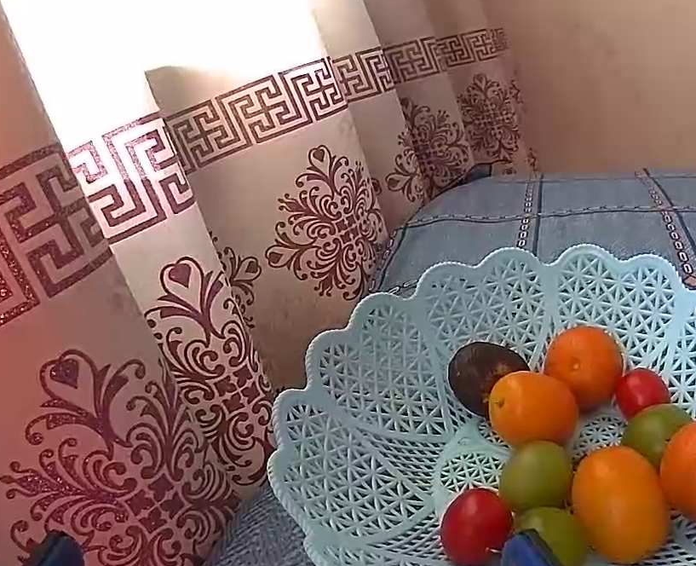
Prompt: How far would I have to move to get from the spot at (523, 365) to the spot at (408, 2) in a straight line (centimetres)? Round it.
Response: About 53 centimetres, straight-line.

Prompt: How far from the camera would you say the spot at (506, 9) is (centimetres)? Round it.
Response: 102 centimetres.

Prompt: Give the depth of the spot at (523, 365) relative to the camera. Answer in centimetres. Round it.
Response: Roughly 24 centimetres.

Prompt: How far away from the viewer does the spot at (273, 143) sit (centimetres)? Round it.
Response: Around 41 centimetres.

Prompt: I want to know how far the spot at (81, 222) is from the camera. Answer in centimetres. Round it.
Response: Estimated at 17 centimetres.

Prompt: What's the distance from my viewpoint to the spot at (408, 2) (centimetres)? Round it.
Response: I'd estimate 59 centimetres.

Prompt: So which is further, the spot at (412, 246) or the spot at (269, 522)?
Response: The spot at (412, 246).

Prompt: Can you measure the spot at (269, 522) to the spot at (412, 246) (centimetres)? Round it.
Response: That's roughly 29 centimetres.

